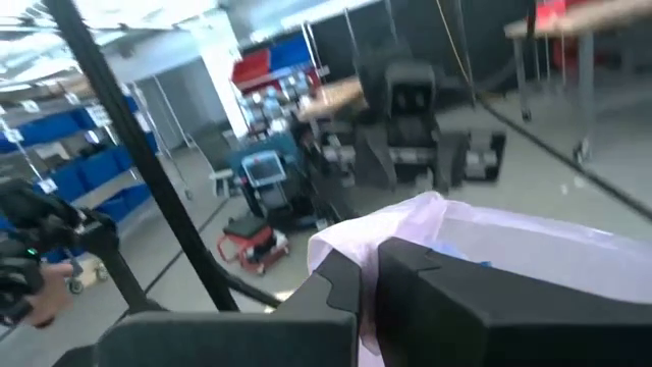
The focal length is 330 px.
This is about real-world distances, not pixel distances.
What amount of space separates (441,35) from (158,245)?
4.260 m

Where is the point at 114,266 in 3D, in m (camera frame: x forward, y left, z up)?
(0.761, 0.495, -0.189)

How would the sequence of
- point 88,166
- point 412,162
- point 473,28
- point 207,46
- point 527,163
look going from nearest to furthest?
point 412,162 → point 527,163 → point 88,166 → point 473,28 → point 207,46

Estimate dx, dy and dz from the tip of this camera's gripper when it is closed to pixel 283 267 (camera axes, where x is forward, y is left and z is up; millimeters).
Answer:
(2337, 333, -591)

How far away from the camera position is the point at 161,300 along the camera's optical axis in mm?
2580

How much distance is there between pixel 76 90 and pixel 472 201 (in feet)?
13.061

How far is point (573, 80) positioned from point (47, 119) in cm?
538.9

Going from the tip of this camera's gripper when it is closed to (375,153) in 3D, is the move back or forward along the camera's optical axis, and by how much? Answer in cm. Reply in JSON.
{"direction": "forward", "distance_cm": 20.5}

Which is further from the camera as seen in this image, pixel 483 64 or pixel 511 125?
pixel 483 64

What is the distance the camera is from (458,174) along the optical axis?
322 mm

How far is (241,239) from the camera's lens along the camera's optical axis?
2.449 m

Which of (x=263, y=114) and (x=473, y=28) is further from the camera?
(x=473, y=28)

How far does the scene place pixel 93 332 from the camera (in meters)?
2.423

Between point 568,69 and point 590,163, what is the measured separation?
1875 mm

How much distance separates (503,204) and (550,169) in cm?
59.2

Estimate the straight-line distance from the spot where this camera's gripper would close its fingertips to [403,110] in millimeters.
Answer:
265

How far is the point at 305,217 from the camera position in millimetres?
2847

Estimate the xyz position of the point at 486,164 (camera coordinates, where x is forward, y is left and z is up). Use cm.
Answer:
(33.6, -16.3, 2.1)

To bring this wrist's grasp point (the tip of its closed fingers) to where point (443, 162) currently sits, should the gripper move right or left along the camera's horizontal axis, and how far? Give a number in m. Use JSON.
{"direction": "right", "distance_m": 0.099}

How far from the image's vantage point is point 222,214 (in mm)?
3783

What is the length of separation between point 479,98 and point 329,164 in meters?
5.034

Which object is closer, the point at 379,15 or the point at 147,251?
the point at 147,251

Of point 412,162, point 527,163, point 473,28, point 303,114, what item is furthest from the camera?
point 473,28

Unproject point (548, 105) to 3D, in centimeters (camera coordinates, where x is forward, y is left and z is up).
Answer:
(372.0, -252.4, 90.9)

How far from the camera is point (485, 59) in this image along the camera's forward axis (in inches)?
168.19

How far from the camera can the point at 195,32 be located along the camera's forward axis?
16.045 ft

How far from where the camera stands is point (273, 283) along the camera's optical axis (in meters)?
2.297
